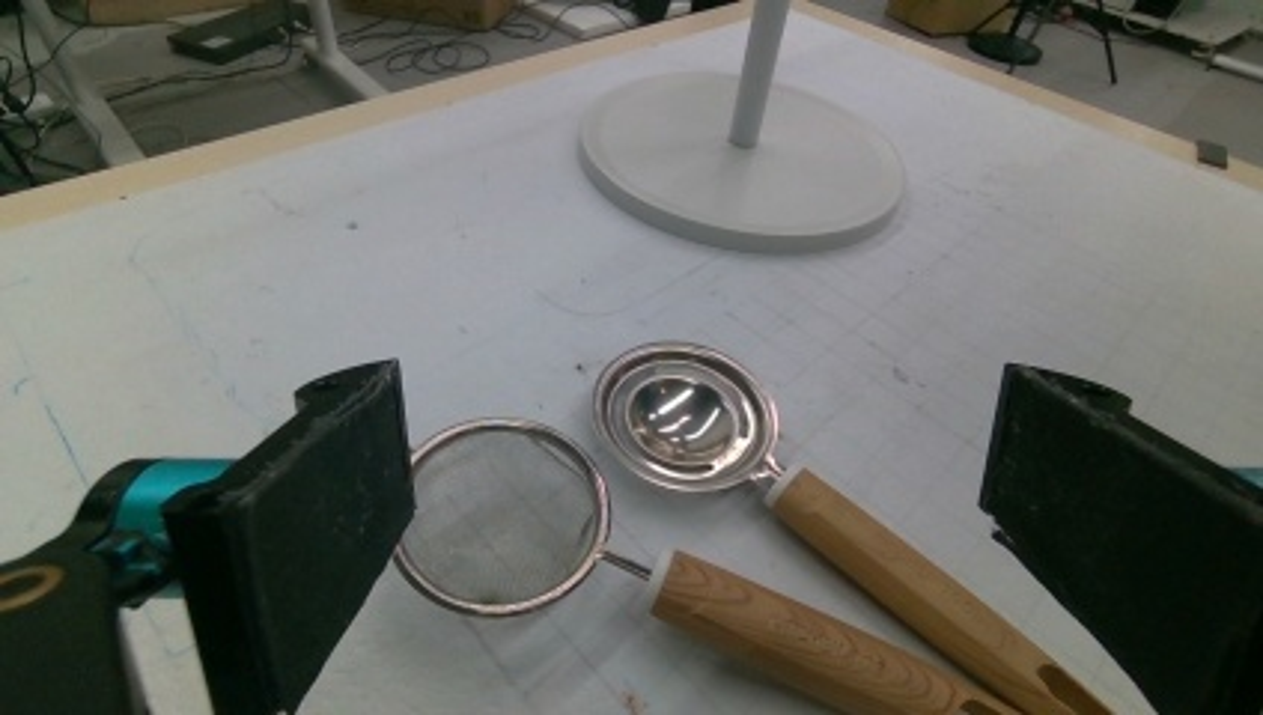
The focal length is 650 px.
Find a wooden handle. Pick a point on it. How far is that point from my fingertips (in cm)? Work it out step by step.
Where the fingertips would meet: pixel (686, 399), depth ≈ 11.4 cm
Wooden handle: pixel (874, 558), depth ≈ 21.0 cm
Ahead = object depth − fingertip depth = 21.0 − 11.4 = 9.6 cm
Right of the fingertips ≈ 6.9 cm
Down from the fingertips ≈ 5.8 cm
Distance = √(ahead² + right² + down²) = √(9.6² + 6.9² + 5.8²) = 13.2 cm
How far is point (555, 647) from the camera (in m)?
0.20
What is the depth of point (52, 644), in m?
0.05
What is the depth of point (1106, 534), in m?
0.07
